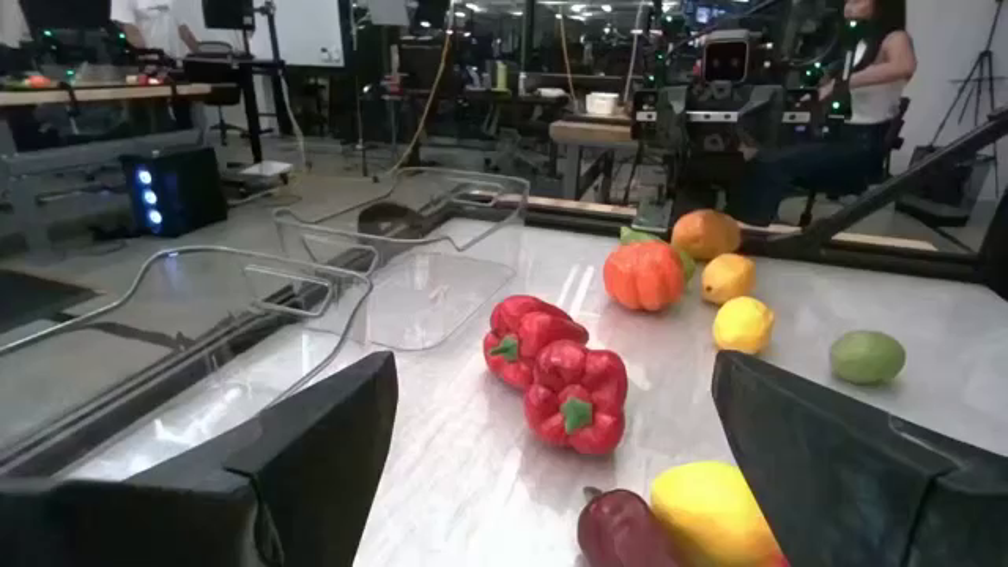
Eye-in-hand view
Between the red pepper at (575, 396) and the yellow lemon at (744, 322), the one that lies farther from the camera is the yellow lemon.
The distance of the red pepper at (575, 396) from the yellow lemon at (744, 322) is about 20 centimetres.
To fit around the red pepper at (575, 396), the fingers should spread 6 centimetres.
